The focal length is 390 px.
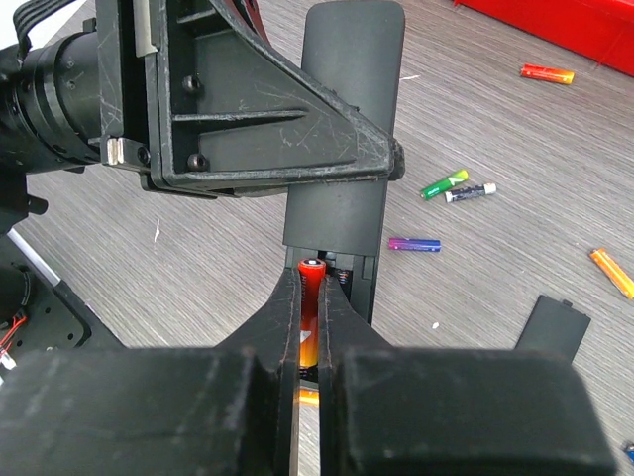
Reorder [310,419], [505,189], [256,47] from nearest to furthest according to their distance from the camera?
[256,47]
[310,419]
[505,189]

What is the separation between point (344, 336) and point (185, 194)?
109 millimetres

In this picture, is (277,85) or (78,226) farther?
(78,226)

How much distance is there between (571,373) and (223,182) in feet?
0.410

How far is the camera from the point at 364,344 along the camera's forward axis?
8.2 centimetres

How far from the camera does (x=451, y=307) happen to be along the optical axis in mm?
316

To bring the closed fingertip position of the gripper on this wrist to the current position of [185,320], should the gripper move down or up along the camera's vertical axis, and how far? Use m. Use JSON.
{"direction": "down", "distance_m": 0.058}

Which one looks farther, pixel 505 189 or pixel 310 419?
pixel 505 189

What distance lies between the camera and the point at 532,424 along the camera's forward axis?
0.099 feet

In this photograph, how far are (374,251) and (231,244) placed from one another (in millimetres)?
245

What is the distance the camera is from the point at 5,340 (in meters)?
0.371

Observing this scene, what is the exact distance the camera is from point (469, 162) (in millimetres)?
346

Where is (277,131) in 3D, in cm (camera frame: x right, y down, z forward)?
(-1.5, -3.9, 14.2)

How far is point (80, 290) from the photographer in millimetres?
384

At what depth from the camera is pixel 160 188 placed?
0.155 m

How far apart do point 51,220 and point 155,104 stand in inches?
14.11

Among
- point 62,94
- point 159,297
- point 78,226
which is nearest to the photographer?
point 62,94

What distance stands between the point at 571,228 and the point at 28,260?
1.709 feet

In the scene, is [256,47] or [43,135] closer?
[256,47]

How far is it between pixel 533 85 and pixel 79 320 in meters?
0.481

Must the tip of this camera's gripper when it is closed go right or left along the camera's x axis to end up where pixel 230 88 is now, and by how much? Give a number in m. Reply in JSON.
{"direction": "left", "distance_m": 0.031}

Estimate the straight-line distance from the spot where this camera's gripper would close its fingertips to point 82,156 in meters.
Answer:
0.125

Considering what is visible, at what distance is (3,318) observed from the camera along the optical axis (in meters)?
0.362

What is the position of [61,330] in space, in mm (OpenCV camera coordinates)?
(-245, 89, 367)

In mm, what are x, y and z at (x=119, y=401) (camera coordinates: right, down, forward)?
(-16, 13, 31)

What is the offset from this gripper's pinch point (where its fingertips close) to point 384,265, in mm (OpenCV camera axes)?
(60, 6, 186)

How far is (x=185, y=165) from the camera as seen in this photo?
0.470ft
